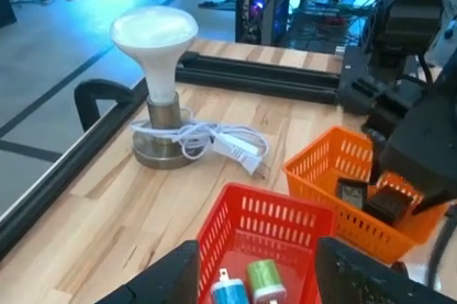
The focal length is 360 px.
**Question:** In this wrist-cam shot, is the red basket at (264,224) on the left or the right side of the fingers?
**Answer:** Right

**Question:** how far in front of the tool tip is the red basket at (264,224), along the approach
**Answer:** Roughly 9.5in

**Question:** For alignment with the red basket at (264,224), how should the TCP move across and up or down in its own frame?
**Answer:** Right 1.0in, down 4.0in

